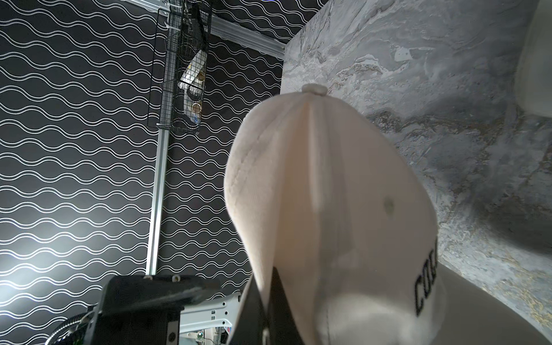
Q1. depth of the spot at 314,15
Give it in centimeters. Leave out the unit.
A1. 59.4

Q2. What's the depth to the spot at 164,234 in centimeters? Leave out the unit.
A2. 67.7

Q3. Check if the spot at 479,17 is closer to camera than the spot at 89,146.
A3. yes

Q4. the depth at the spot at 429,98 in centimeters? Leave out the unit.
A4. 27.2

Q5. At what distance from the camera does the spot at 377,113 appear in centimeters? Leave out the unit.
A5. 34.5

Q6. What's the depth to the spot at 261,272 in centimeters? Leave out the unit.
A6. 8.4

